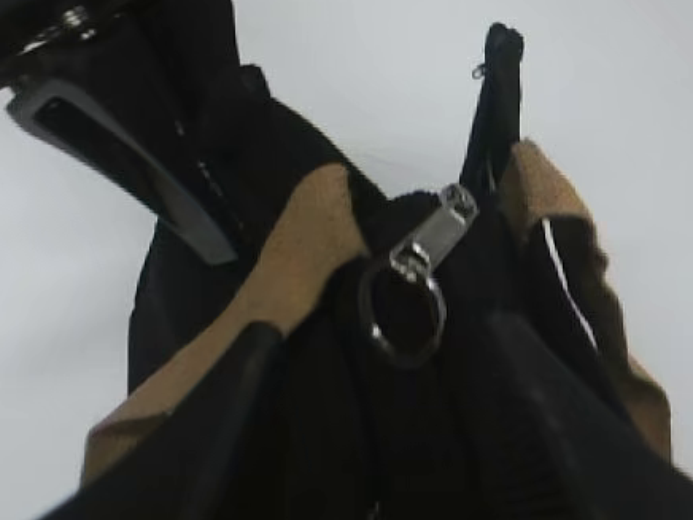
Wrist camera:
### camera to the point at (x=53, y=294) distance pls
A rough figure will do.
329 mm.

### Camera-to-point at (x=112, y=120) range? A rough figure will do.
174 mm.

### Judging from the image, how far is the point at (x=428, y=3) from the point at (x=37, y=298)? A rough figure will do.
250 mm.

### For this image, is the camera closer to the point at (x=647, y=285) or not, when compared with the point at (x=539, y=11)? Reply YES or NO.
YES.

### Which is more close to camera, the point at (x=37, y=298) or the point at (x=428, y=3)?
The point at (x=37, y=298).

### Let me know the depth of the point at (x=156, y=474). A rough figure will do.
79 mm.

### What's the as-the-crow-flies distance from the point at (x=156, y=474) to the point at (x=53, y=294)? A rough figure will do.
270 mm.

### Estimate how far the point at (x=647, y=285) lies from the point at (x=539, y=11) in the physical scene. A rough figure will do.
170 mm.

